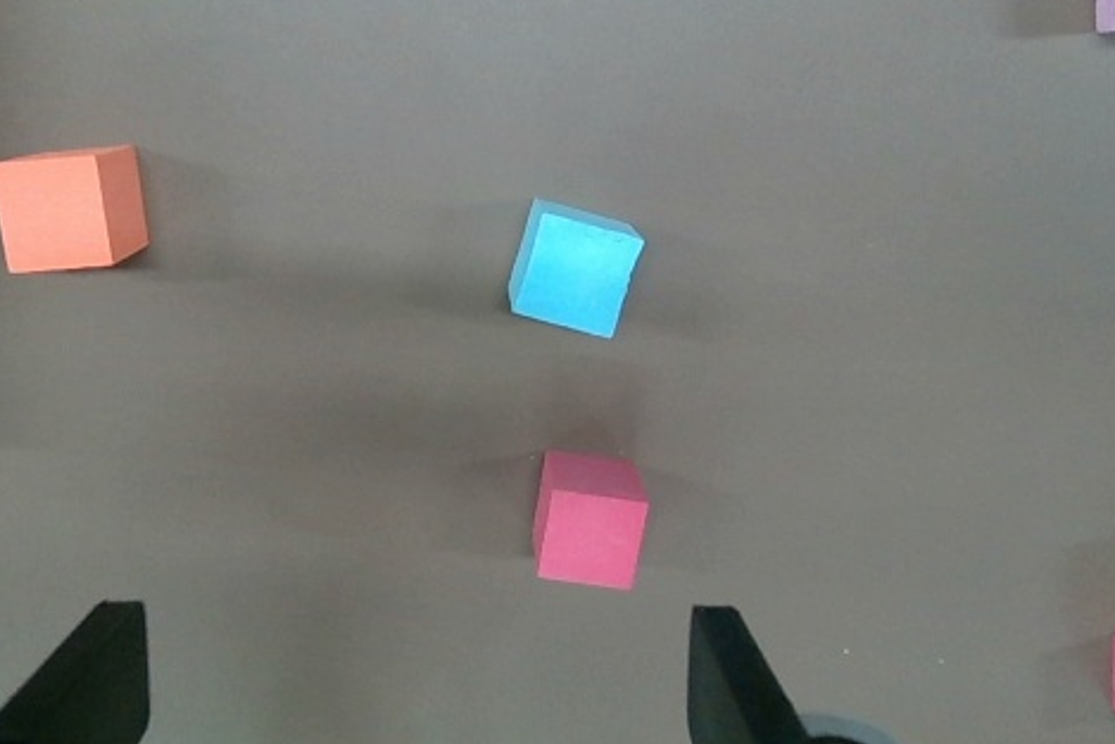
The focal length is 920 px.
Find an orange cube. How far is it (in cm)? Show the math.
Pixel: (72, 207)
Edge pixels: (63, 152), (78, 270)
Size in pixels = sqrt((78 - 63)^2 + (270 - 152)^2) = 119 px
Physical size: about 6.6 cm
Distance = focal length * physical size / size in pixels = 920 * 6.6 / 119 = 51.0 cm
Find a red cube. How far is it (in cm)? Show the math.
Pixel: (588, 519)
Edge pixels: (582, 583), (599, 455)
Size in pixels = sqrt((599 - 582)^2 + (583 - 455)^2) = 129 px
Physical size: about 8.0 cm
Distance = focal length * physical size / size in pixels = 920 * 8.0 / 129 = 57.1 cm
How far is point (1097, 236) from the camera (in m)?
0.569
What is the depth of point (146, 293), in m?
0.582
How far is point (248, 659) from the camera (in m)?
0.640
